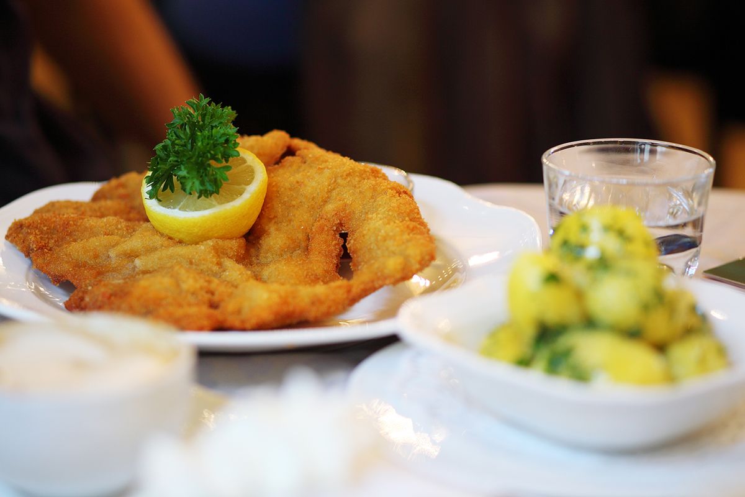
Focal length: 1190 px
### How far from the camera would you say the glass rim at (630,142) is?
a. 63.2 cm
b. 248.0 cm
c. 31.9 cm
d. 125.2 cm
a

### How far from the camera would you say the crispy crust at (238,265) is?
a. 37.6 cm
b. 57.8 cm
b

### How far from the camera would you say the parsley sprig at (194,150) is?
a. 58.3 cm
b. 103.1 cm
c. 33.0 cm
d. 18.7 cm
a

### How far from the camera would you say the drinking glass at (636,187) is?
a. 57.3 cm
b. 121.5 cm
a

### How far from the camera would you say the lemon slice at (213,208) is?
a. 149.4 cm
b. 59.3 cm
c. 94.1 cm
b

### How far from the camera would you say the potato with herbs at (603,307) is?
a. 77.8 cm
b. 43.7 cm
b

